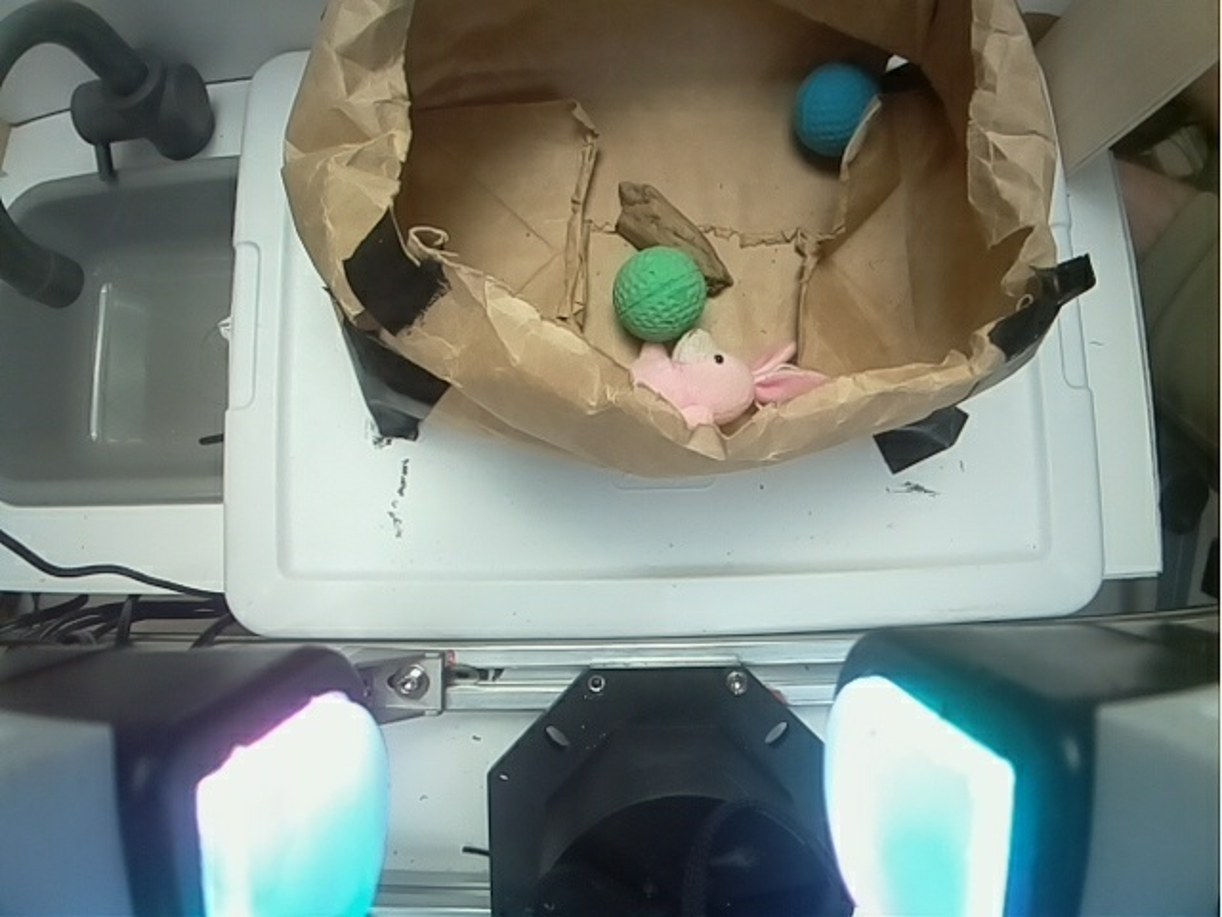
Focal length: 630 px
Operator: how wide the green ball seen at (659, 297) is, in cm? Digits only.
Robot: 3.8
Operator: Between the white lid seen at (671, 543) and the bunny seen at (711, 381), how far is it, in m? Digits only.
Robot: 0.073
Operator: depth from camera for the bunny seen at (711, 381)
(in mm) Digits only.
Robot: 254
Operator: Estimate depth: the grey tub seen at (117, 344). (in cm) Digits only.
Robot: 36.8
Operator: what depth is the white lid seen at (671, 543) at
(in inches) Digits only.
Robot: 10.9
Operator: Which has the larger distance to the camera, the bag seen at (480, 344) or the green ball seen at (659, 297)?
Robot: green ball
